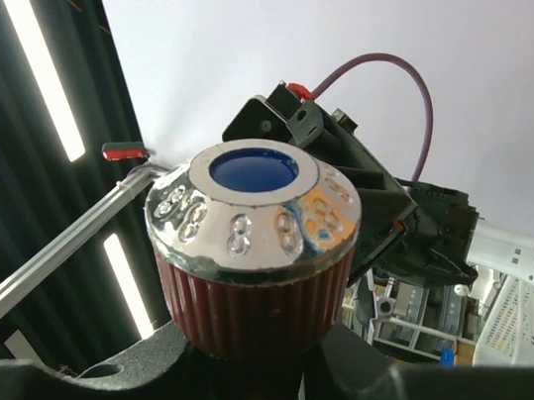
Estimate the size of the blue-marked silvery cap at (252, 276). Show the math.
Actual size ≈ 4.5 cm
Edges: (252, 140), (252, 359)
Size in pixels = 359 - 140 = 219 px
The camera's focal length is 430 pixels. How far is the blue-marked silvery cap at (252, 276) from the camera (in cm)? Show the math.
Distance = focal length × actual size / size in pixels = 430 × 4.5 / 219 = 8.8 cm
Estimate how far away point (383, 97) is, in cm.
67.3
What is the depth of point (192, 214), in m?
0.075
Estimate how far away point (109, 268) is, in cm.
326.1
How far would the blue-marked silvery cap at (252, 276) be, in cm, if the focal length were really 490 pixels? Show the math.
Distance = focal length × actual size / size in pixels = 490 × 4.5 / 219 = 10.1 cm
